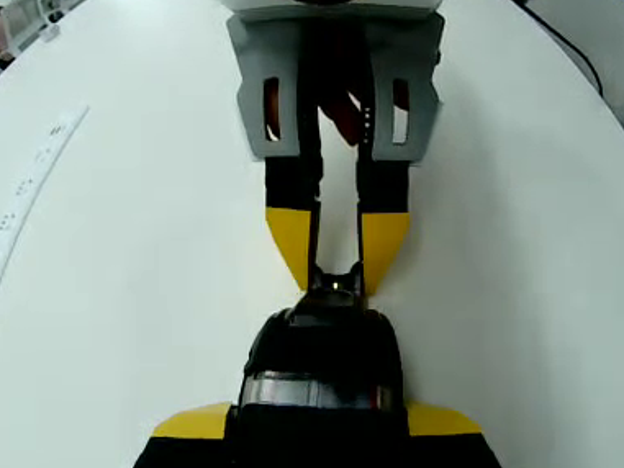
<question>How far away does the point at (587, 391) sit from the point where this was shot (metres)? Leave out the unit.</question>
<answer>0.126</answer>
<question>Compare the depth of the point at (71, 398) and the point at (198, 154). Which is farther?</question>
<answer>point at (198, 154)</answer>
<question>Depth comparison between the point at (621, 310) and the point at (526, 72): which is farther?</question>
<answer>point at (526, 72)</answer>
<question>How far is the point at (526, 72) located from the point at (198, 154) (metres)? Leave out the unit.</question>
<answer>0.319</answer>
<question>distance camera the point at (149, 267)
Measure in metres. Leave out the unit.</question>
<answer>0.198</answer>
